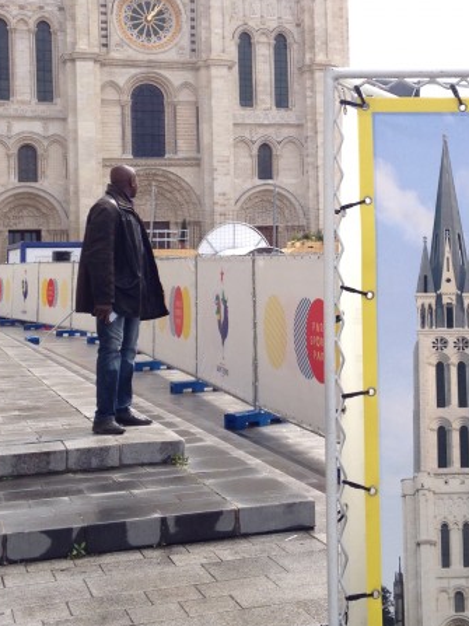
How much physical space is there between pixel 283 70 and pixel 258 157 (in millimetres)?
4601

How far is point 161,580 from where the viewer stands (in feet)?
16.4

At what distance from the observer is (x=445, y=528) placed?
3223mm

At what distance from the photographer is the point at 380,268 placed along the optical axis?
3.18 meters

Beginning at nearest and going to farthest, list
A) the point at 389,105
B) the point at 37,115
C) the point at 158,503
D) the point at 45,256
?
the point at 389,105 → the point at 158,503 → the point at 45,256 → the point at 37,115

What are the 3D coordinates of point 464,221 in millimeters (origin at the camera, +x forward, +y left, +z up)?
(3151, -734, 289)

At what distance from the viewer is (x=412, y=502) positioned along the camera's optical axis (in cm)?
322

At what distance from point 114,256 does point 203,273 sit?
5.55 meters

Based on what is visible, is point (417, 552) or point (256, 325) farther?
point (256, 325)

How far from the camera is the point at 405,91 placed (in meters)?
3.16

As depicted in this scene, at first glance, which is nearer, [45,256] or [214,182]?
[45,256]

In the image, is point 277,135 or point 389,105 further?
point 277,135

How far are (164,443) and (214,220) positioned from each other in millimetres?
40940

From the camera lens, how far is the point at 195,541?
5644mm

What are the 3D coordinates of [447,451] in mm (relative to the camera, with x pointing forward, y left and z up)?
(3209, -678, -440)

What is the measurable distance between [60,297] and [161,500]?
57.0 ft

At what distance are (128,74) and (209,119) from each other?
4.44 metres

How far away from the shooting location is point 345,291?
324cm

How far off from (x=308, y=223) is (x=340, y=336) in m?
46.2

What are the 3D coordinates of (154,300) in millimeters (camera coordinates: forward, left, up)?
(7240, 565, 96)

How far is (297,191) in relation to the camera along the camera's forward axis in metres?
49.4

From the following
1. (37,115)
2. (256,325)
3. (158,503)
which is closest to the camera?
(158,503)

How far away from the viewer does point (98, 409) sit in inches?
293
